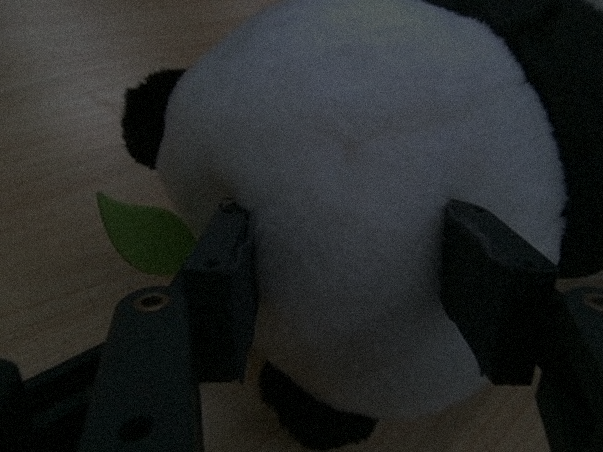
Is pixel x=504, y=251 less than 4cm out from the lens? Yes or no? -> No.
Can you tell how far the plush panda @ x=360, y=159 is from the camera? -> About 8.7cm.
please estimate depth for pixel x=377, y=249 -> About 8.6cm.
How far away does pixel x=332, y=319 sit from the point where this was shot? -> About 9.0cm.
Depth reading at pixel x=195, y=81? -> About 10.1cm.
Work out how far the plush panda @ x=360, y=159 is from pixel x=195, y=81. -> About 4.7cm.
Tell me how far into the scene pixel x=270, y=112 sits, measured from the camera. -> About 9.0cm.
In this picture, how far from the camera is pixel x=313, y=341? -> About 9.2cm.
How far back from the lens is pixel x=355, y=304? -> About 8.8cm.
